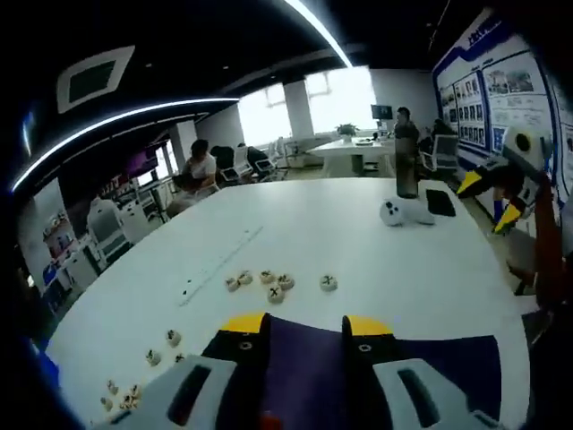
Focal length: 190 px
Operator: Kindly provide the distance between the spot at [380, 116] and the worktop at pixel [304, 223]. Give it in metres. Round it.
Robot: 4.2
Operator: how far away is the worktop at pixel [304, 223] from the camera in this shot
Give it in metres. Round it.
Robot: 0.5
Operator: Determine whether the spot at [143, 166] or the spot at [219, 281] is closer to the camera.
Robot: spot at [219, 281]
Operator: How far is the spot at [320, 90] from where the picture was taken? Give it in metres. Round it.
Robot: 3.7
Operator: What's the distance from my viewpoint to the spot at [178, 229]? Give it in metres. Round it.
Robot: 0.6
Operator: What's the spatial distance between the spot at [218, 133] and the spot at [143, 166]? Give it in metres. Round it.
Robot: 3.8
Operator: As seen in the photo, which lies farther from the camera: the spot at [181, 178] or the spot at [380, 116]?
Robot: spot at [380, 116]
